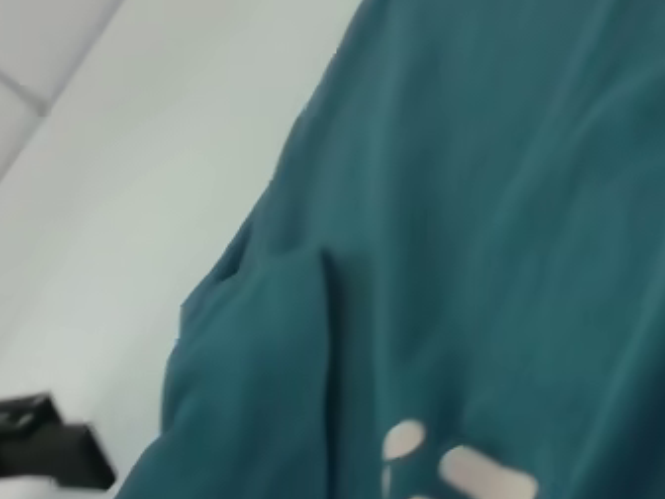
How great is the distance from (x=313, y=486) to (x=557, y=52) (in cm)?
17.5

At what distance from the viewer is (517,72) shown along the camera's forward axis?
0.437 meters

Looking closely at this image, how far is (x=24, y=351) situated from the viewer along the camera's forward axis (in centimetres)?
62.8

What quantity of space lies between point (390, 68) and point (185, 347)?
143 millimetres

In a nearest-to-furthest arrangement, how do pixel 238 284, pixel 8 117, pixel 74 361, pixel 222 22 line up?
pixel 238 284 < pixel 74 361 < pixel 222 22 < pixel 8 117

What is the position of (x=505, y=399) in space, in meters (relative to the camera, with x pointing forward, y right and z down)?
(0.341, 0.050, 0.043)

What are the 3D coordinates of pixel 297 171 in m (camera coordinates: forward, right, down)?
(0.505, -0.014, -0.033)

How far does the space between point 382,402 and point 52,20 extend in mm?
556

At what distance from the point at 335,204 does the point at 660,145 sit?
0.147 meters

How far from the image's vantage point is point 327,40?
0.580 metres

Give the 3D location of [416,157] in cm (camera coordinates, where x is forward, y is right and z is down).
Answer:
(44.7, 3.1, -3.4)

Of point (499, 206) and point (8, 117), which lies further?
point (8, 117)

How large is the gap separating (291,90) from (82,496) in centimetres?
21.4

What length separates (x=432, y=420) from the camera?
35.0 cm

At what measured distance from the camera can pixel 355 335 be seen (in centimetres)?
40.8

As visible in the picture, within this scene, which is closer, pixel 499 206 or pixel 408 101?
pixel 499 206

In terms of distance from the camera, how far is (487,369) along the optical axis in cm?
35.3

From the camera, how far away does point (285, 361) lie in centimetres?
42.0

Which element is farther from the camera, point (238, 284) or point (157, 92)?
point (157, 92)

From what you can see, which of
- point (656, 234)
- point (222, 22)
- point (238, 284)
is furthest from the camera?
point (222, 22)

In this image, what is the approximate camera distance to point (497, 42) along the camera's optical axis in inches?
18.07

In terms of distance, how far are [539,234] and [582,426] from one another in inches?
3.13

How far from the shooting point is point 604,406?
297 mm
